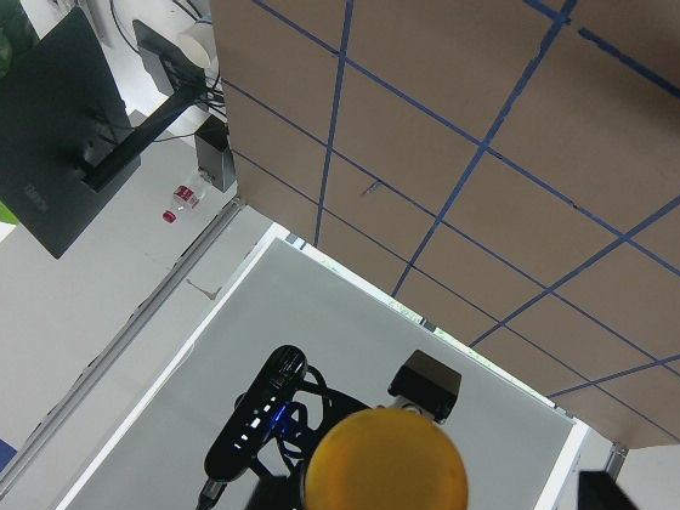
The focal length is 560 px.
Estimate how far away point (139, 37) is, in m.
1.180
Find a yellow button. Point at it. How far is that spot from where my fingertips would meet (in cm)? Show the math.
Where the fingertips would meet: at (430, 496), depth ~ 16.0 cm
Yellow button: at (384, 480), depth ~ 13.4 cm
Forward = object depth - fingertip depth = 13.4 - 16.0 = -2.6 cm
Right of the fingertips ~ -1.3 cm
Down from the fingertips ~ -1.3 cm
Straight-line distance = sqrt(forward**2 + right**2 + down**2) = sqrt((-2.6)**2 + (-1.3)**2 + (-1.3)**2) = 3.2 cm
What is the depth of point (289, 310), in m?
2.364
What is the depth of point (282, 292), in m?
2.381
